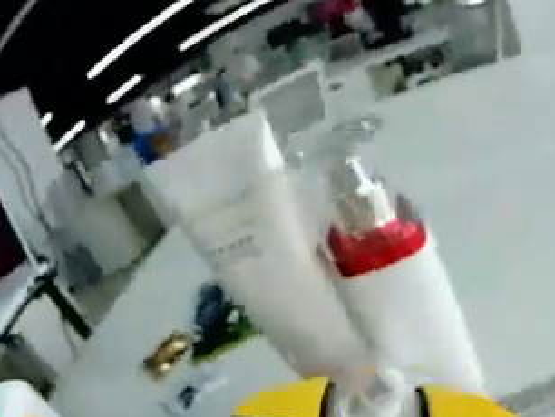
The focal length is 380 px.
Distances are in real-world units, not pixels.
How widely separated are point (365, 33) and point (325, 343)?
354.0cm

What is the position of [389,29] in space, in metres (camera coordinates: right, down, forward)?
(0.942, -1.634, 3.130)

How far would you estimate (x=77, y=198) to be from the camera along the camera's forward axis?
3389 mm

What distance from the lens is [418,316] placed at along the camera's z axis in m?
0.143

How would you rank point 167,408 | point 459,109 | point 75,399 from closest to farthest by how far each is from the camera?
point 167,408
point 75,399
point 459,109

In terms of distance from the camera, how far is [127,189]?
3226 mm

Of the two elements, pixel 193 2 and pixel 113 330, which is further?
pixel 193 2

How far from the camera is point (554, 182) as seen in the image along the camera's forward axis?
301 mm

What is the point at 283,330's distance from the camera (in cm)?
16.9

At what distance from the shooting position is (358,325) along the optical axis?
15.8 cm

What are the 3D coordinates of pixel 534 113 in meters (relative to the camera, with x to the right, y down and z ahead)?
(0.365, -0.143, 0.457)

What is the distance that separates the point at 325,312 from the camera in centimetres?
16.2

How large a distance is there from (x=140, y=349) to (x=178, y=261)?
8.71 inches

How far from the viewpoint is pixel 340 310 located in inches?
6.37

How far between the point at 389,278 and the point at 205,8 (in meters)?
4.143

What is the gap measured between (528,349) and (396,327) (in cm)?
11.0

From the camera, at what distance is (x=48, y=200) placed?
130.05 inches

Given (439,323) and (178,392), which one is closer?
(439,323)

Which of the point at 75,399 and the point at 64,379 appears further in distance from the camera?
the point at 64,379

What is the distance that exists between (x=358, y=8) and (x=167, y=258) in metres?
3.430

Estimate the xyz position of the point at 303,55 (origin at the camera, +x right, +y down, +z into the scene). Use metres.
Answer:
(0.200, -1.441, 3.445)

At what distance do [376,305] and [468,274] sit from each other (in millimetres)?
166

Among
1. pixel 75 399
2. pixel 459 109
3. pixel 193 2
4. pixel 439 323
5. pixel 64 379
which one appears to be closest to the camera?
pixel 439 323
